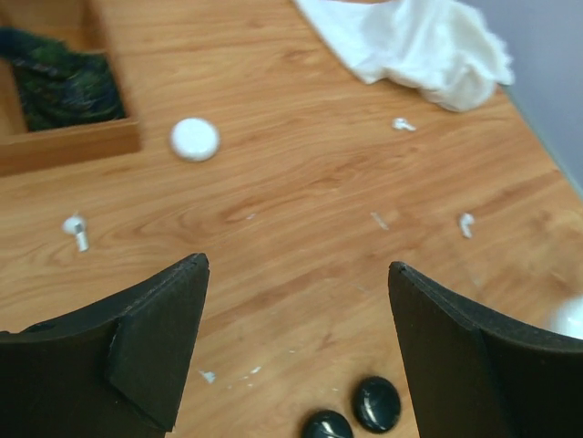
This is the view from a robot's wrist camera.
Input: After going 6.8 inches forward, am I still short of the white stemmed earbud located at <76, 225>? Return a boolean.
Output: false
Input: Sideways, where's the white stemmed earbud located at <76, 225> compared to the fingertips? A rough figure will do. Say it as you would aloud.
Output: left eight inches
